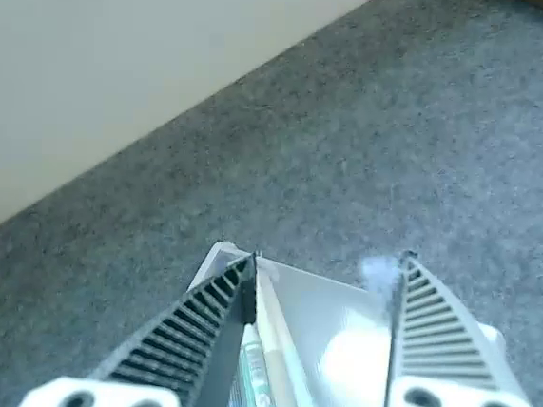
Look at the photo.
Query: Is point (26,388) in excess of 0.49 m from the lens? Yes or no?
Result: No
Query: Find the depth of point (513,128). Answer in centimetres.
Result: Its depth is about 36.6 cm.
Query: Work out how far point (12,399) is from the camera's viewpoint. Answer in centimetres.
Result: It's 33.3 cm away.
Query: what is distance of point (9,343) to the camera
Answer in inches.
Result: Roughly 14.1 in from the viewpoint.
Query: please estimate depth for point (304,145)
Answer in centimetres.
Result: Approximately 40.4 cm.
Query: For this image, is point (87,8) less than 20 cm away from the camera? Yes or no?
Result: No
